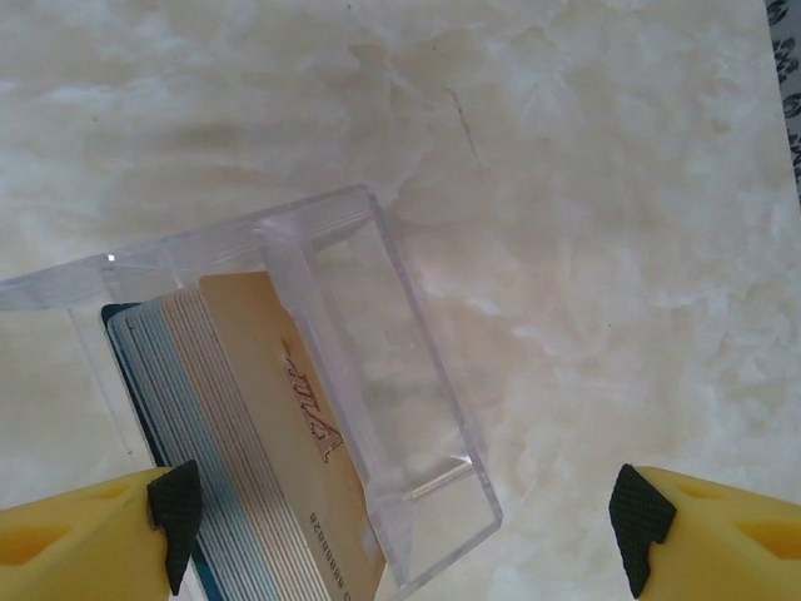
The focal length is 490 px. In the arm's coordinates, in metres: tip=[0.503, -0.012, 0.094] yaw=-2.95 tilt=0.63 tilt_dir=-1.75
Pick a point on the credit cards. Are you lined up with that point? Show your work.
Credit cards: at (244, 415)
Spot straight below the gripper: (361, 453)
Offset right in the image ≈ -0.030 m
Offset up in the image ≈ 0.014 m
Image right, in the arm's axes = (cos(yaw), sin(yaw)) = (cos(-2.95), sin(-2.95)) = (-0.982, -0.190)
Image up, in the arm's axes = (-sin(yaw), cos(yaw)) = (0.190, -0.982)
Move = offset right × image right + offset up × image up = -0.030 × (-0.982, -0.190) + 0.014 × (0.190, -0.982) = (0.032, -0.008) m
New position = tip + move = (0.503, -0.012) + (0.032, -0.008) = (0.535, -0.020) m
Distance to move = √(0.032² + (-0.008)²) = 0.033 m
Lined up (within 0.02 m)? 0.033 ≥ 0.02, so no
